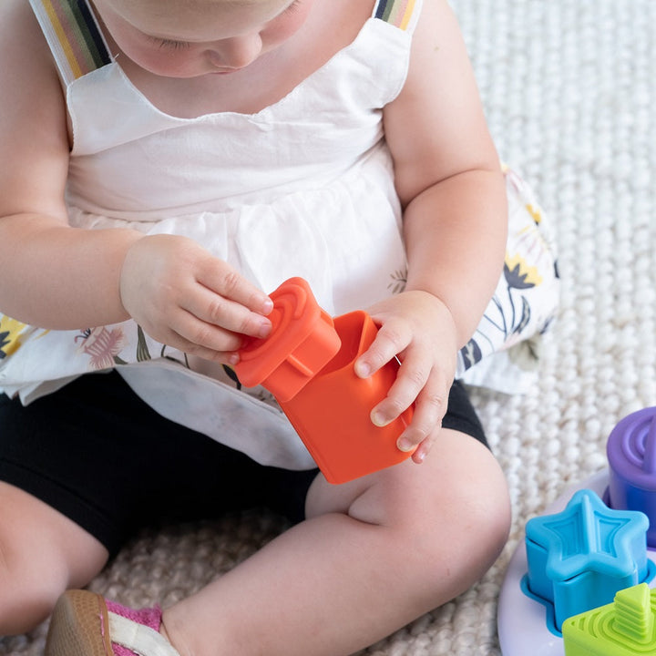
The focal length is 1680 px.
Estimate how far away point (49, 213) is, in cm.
88.3
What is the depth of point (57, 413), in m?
0.938
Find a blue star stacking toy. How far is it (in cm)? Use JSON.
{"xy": [584, 557], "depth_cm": 80.7}
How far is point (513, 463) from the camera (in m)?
0.960
